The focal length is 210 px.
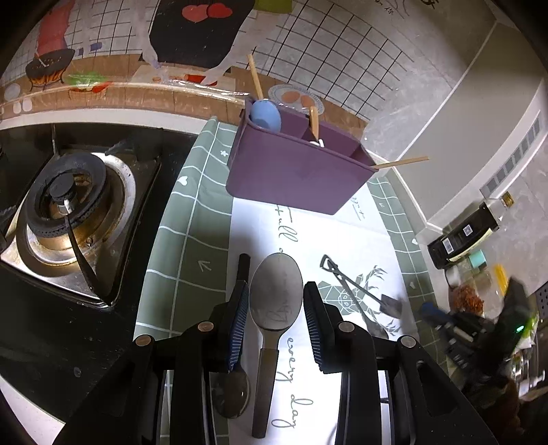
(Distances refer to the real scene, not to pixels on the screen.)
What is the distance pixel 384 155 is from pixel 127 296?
578 mm

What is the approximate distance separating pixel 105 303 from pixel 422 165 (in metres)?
0.607

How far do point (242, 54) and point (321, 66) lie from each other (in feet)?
0.472

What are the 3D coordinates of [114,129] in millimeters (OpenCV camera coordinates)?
(-266, -169, 242)

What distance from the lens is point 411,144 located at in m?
0.427

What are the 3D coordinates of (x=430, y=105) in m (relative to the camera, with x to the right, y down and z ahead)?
(0.368, -0.299, 0.330)

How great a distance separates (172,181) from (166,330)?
0.574ft

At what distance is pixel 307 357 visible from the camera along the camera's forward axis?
185 millimetres

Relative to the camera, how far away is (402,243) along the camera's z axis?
37.5 centimetres

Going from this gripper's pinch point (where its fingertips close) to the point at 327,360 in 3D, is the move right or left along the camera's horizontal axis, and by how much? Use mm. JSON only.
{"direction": "right", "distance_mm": 20}

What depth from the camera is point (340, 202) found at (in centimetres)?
30.7

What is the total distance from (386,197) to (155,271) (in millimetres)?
482

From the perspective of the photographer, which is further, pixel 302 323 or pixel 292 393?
pixel 302 323

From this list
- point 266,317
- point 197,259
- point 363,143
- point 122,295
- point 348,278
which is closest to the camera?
point 266,317

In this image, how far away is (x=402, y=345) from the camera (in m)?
0.061

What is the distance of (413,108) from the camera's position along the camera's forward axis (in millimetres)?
346

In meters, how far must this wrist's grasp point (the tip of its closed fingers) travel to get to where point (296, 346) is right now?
0.101

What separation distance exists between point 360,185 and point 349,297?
15.5 centimetres

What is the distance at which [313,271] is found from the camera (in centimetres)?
25.2

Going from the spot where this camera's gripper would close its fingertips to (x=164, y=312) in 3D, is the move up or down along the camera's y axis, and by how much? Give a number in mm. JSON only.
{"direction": "down", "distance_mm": 32}

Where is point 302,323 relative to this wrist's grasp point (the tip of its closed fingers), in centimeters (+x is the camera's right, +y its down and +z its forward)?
(2.9, 6.2, 7.5)

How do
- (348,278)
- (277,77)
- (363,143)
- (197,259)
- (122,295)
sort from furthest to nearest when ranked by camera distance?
1. (363,143)
2. (277,77)
3. (348,278)
4. (197,259)
5. (122,295)

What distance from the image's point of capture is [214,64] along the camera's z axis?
0.894ft

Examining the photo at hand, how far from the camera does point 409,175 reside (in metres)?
0.435

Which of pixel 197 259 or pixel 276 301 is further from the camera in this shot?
pixel 197 259

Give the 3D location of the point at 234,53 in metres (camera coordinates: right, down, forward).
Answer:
(-0.070, -0.307, 0.262)

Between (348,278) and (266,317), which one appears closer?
(266,317)
